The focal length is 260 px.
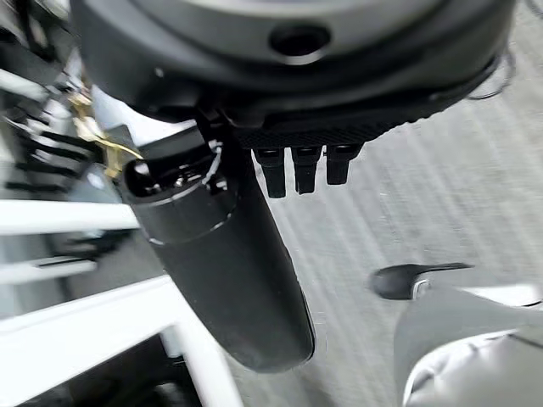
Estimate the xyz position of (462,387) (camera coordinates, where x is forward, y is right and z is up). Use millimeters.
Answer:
(188, 139, -128)

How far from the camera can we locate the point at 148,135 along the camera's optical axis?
6.3 cm

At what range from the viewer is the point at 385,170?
592mm

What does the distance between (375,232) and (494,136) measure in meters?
0.301

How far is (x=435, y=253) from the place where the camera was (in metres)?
0.556

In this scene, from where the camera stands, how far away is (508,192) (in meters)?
0.517

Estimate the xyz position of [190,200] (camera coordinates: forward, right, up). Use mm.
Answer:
(63, -20, 3)

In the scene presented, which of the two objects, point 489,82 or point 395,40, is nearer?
point 395,40

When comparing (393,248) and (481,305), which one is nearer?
(481,305)

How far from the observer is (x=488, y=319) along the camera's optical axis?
0.670 ft

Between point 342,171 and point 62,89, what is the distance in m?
1.168

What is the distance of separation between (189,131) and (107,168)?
3.189 ft

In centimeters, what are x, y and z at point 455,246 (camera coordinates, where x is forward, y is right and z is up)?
(54.5, 38.5, -7.2)

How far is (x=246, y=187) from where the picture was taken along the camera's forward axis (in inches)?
2.87

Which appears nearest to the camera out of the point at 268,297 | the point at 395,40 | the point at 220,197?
the point at 395,40

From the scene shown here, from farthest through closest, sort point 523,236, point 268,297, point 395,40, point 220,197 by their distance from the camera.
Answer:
point 523,236, point 268,297, point 220,197, point 395,40

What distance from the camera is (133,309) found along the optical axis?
0.599 m

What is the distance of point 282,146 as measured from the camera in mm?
81

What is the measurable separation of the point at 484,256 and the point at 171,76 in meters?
0.668

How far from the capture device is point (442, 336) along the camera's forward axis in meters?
0.211

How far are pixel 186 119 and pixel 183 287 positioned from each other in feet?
0.166

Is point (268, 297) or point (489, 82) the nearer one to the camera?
point (268, 297)

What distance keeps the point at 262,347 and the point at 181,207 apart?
0.066 m
